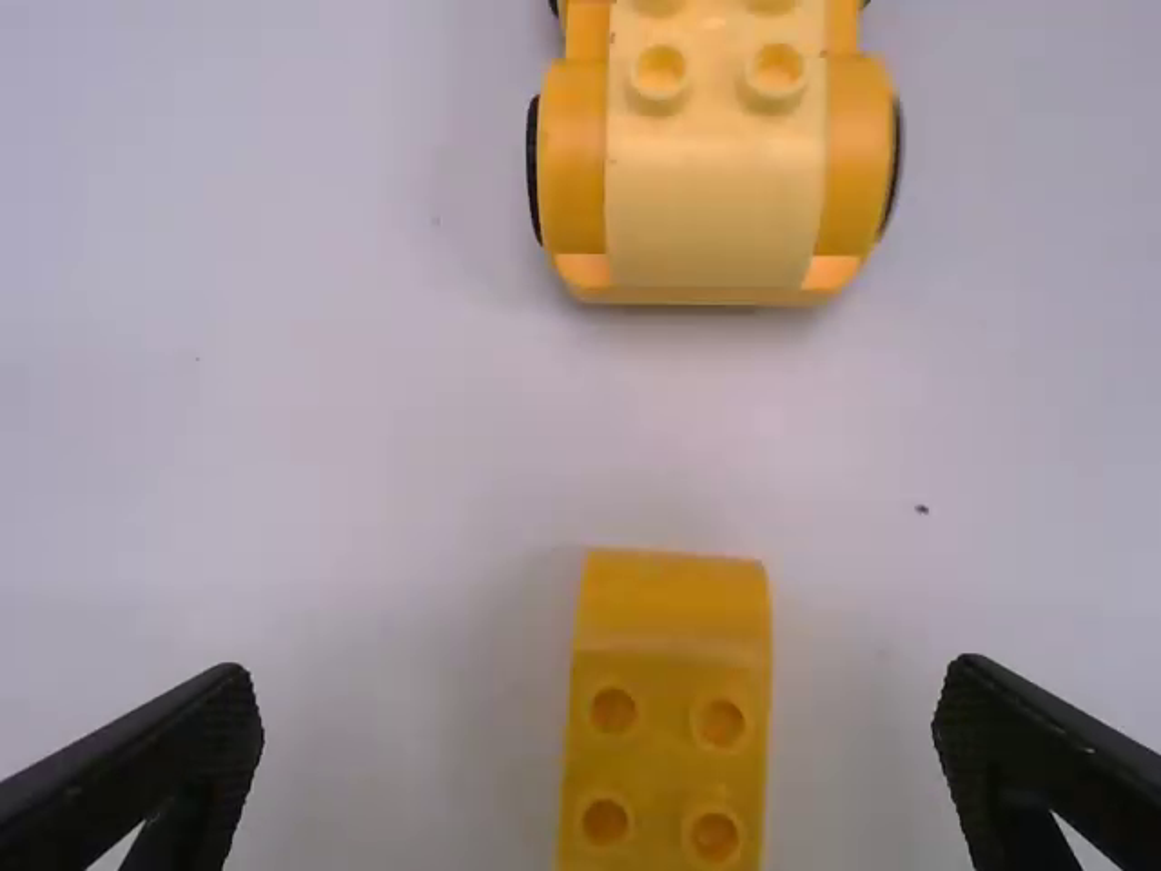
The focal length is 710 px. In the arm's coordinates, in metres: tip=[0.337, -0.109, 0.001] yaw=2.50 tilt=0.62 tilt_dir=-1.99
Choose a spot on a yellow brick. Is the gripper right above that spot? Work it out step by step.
Yellow brick: pixel (670, 717)
Spot straight below the gripper: (612, 683)
Error right in the image ≈ 0.009 m
Error up in the image ≈ -0.006 m
Image right, in the arm's axes = (cos(yaw), sin(yaw)) = (cos(2.50), sin(2.50)) = (-0.801, 0.598)
Image up, in the arm's axes = (-sin(yaw), cos(yaw)) = (-0.598, -0.801)
Move = error right * image right + error up * image up = 0.009 * (-0.801, 0.598) + (-0.006) * (-0.598, -0.801) = (-0.004, 0.010) m
New position = tip + move = (0.337, -0.109) + (-0.004, 0.010) = (0.333, -0.099) m
Length of the move = sqrt((-0.004)^2 + 0.010^2) = 0.011 m
Lined up (within 0.02 m)? 0.011 < 0.02, so yes
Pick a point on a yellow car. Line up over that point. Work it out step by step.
Yellow car: pixel (712, 191)
Spot straight below the gripper: (612, 683)
Error right in the image ≈ 0.018 m
Error up in the image ≈ 0.072 m
Image right, in the arm's axes = (cos(yaw), sin(yaw)) = (cos(2.50), sin(2.50)) = (-0.801, 0.598)
Image up, in the arm's axes = (-sin(yaw), cos(yaw)) = (-0.598, -0.801)
Move = error right * image right + error up * image up = 0.018 * (-0.801, 0.598) + 0.072 * (-0.598, -0.801) = (-0.057, -0.047) m
New position = tip + move = (0.337, -0.109) + (-0.057, -0.047) = (0.280, -0.156) m
Length of the move = sqrt((-0.057)^2 + (-0.047)^2) = 0.074 m
Lined up before the move (within 0.02 m)? 0.074 >= 0.02, so no
